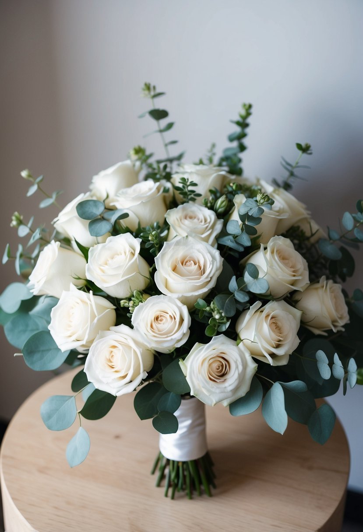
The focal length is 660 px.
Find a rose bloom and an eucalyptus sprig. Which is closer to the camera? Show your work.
Rose bloom: pixel (219, 371), depth: about 68.5 cm
Eucalyptus sprig: pixel (294, 166), depth: about 89.0 cm
Depths: 68.5 < 89.0
Answer: rose bloom
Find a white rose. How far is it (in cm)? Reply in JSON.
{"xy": [118, 361], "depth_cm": 68.7}
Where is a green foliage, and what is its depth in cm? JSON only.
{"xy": [239, 138], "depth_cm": 91.8}
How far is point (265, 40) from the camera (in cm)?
94.4
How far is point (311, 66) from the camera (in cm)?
93.0
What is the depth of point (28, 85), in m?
1.11
